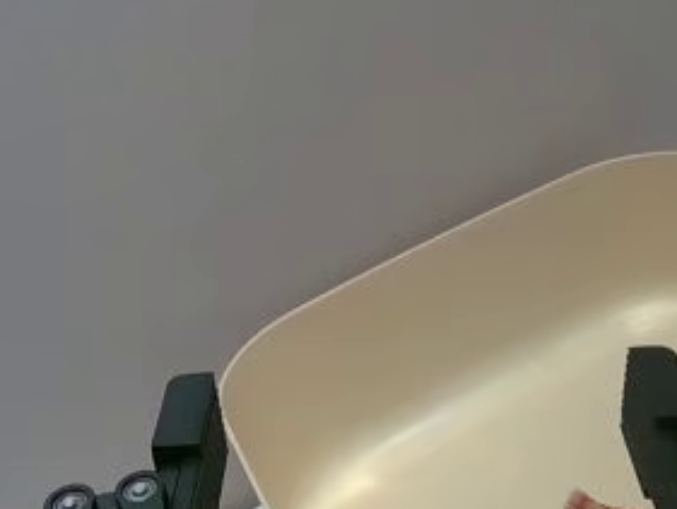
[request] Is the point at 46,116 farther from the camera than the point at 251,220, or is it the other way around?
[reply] The point at 251,220
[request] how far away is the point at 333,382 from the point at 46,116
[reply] 6.4 in
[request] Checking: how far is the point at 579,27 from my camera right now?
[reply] 18.0 in
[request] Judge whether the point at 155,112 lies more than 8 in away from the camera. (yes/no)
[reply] Yes
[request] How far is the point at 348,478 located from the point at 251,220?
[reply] 4.8 in
